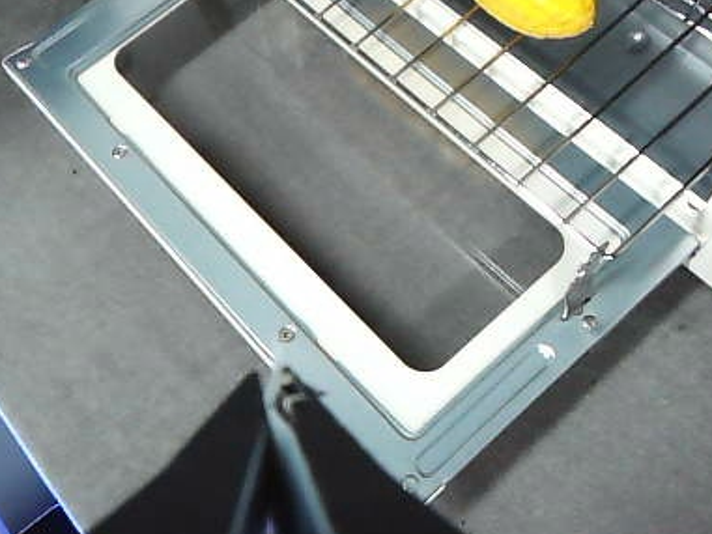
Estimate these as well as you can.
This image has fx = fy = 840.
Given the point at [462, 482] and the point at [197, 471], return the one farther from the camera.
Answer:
point at [462, 482]
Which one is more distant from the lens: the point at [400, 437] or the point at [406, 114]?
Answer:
point at [406, 114]
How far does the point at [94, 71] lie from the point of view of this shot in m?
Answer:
0.407
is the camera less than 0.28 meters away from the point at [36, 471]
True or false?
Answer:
false
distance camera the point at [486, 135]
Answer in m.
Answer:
0.384
